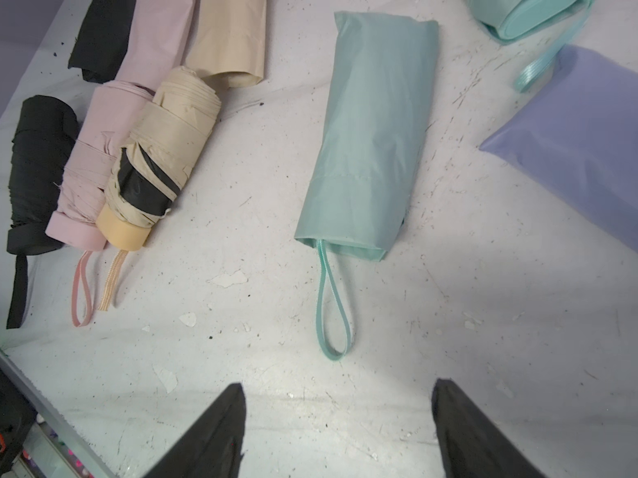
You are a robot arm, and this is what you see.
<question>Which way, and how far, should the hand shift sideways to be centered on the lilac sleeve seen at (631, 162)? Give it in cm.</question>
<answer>14.1 cm right</answer>
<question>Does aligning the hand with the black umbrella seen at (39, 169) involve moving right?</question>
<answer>no</answer>
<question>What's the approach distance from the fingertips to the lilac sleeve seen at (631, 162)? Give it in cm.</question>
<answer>7.4 cm</answer>
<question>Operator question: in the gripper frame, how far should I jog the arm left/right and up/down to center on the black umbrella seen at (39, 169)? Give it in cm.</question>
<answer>32.4 cm left, 2.1 cm up</answer>
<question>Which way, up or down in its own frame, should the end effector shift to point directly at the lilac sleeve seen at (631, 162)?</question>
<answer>up</answer>
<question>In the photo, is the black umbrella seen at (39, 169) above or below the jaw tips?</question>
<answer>above</answer>
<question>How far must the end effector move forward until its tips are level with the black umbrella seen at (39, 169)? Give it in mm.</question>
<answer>233 mm</answer>
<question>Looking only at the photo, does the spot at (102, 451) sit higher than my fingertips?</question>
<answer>no</answer>
